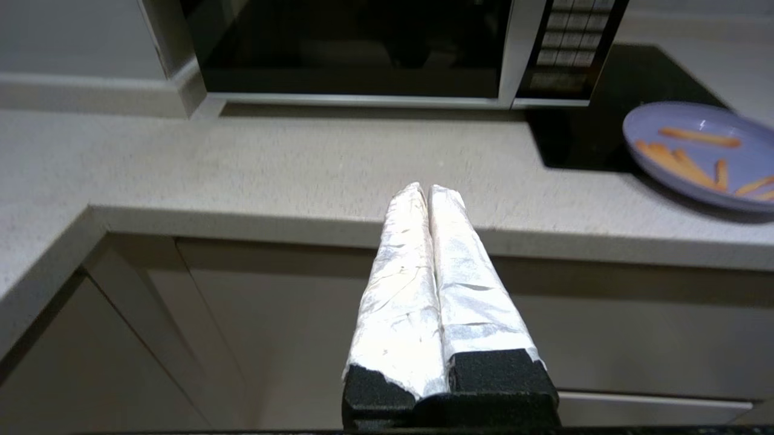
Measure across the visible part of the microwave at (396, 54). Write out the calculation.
True size: about 47.7 cm
Edges: (196, 54), (607, 54)
Apparent size = 607 - 196 = 411 px
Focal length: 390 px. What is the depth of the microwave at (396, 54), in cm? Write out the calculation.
Depth = focal length * true size / apparent size = 390 * 47.7 / 411 = 45.3 cm
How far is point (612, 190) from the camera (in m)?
0.41
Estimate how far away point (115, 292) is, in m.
0.46
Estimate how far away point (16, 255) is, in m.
0.34
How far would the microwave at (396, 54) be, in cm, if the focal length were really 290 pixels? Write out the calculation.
Depth = focal length * true size / apparent size = 290 * 47.7 / 411 = 33.7 cm
